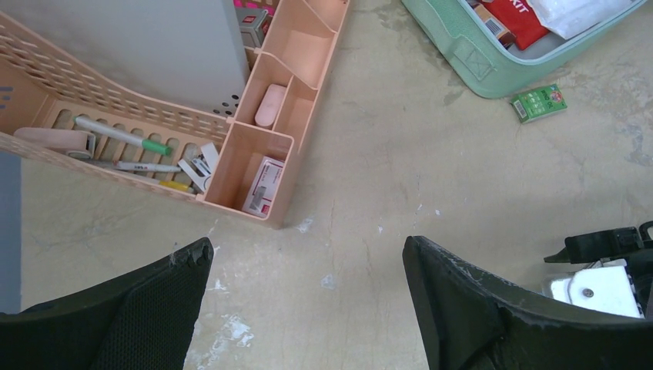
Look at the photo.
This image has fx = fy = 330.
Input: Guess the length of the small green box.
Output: roughly 2.3 inches
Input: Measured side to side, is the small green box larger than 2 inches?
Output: nope
